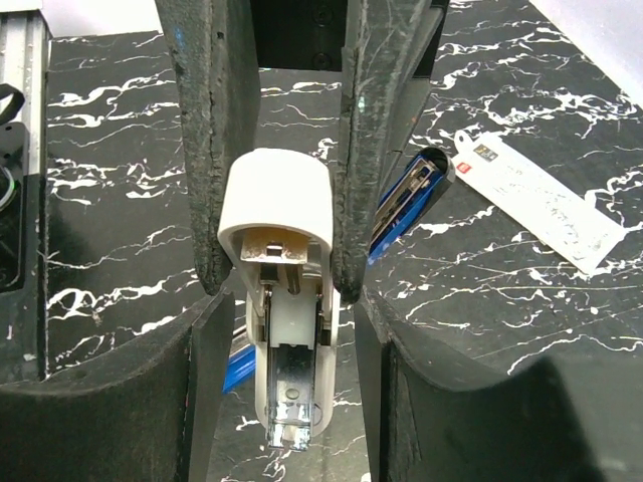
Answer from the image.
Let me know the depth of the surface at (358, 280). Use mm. I'd say 86 mm.
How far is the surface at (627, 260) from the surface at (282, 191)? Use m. I get 0.459 m.
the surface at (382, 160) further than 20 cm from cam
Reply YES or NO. NO
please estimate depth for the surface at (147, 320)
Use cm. That's 34.0 cm.
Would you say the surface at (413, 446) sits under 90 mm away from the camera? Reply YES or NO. YES
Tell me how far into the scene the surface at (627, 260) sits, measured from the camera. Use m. It's 0.421 m away.
